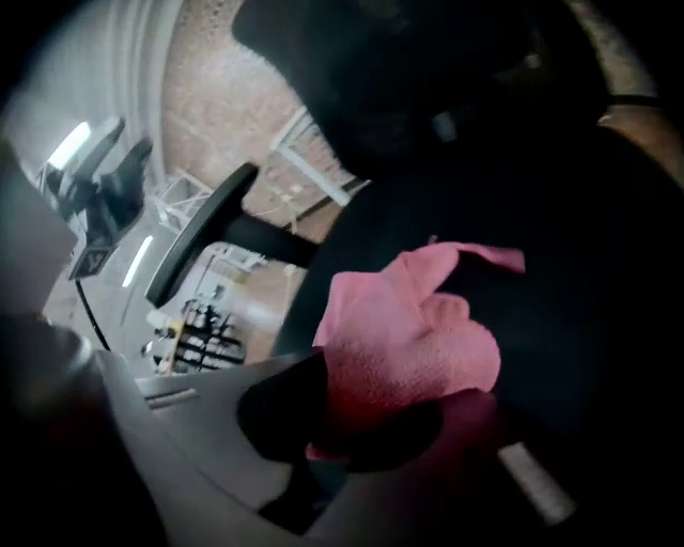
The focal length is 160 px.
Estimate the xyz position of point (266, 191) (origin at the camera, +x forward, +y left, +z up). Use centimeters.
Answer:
(177.6, 93.6, 94.2)

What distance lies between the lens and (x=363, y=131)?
0.22 m

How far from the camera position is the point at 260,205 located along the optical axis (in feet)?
6.65

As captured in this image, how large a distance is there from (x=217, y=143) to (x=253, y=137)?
503 mm

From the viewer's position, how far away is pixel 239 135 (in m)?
1.12

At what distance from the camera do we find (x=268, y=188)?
5.649 ft

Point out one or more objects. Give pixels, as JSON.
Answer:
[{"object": "cloth", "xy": [412, 331]}]

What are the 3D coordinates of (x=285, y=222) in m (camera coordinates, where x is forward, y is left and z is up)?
(2.271, 0.839, 0.671)

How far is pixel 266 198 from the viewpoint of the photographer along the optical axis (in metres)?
1.88

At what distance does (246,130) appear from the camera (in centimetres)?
108.7

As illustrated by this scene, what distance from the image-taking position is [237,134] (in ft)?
3.65

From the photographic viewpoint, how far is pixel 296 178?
154.9cm
